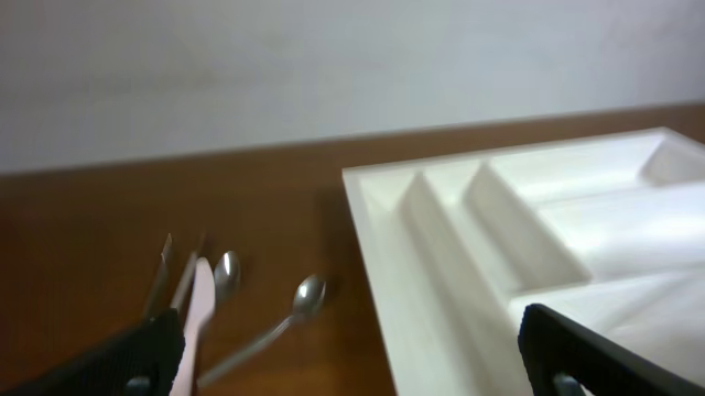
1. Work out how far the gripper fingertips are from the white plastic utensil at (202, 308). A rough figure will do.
29 cm away.
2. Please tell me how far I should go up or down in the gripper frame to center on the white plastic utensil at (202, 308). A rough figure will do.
The gripper should go 17 cm down.
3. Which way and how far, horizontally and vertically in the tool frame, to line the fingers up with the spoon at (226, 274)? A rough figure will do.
You'd move 13 cm left and 15 cm down.
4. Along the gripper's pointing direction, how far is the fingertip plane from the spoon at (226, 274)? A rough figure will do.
Still 21 cm.
